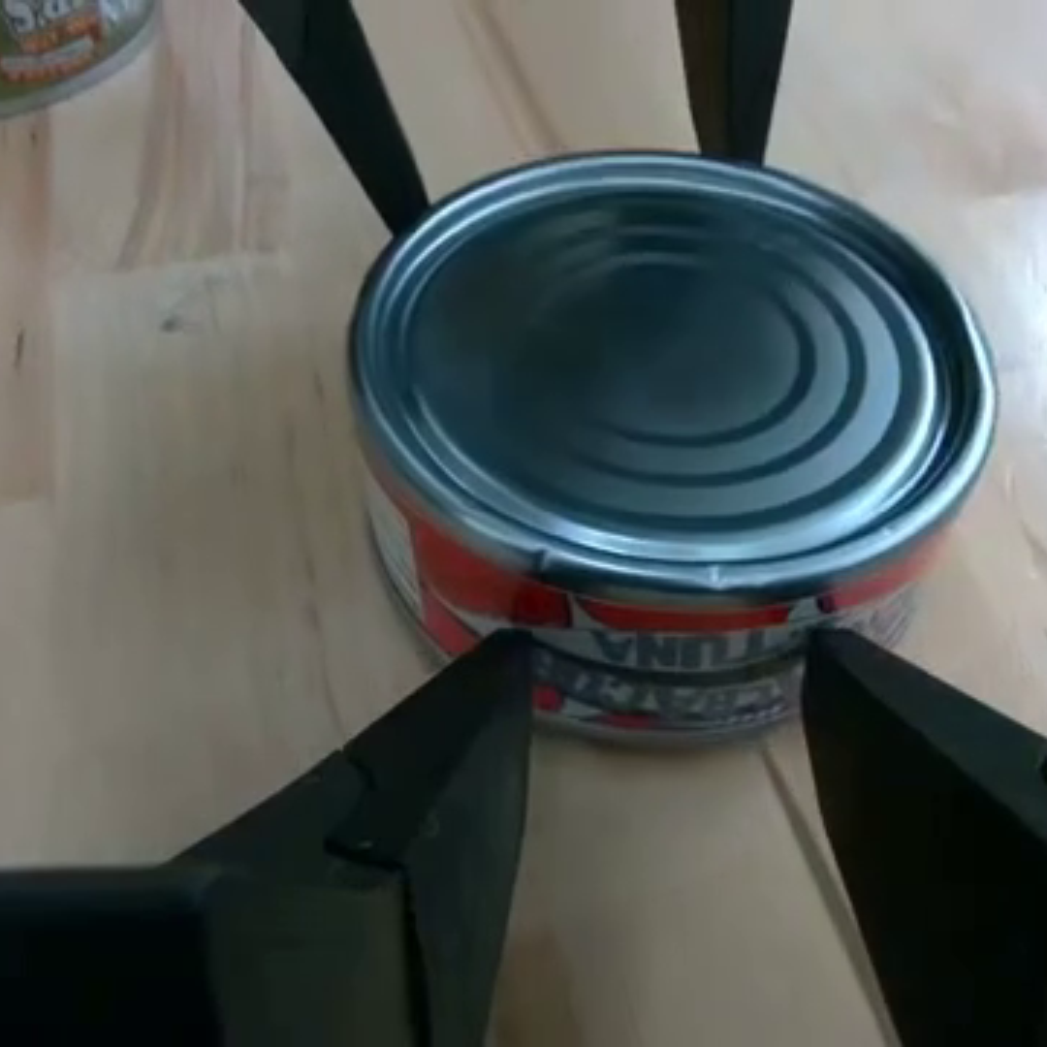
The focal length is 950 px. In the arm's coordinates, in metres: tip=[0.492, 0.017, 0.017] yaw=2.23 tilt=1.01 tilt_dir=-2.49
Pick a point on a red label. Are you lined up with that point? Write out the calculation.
Red label: pixel (676, 655)
Going straight down, the gripper lands at: (688, 678)
Gap right in the picture ~ -0.001 m
Gap up in the picture ~ 0.000 m
Picture right, in the arm's axes = (cos(yaw), sin(yaw)) = (cos(2.23), sin(2.23)) = (-0.612, 0.790)
Picture up, in the arm's axes = (-sin(yaw), cos(yaw)) = (-0.790, -0.612)
Move = gap right * picture right + gap up * picture up = -0.001 * (-0.612, 0.790) + 0.000 * (-0.790, -0.612) = (0.001, -0.001) m
New position = tip + move = (0.492, 0.017) + (0.001, -0.001) = (0.493, 0.016) m
Distance to move = sqrt(0.001**2 + (-0.001)**2) = 0.001 m
Lined up (within 0.02 m)? 0.001 < 0.02, so yes
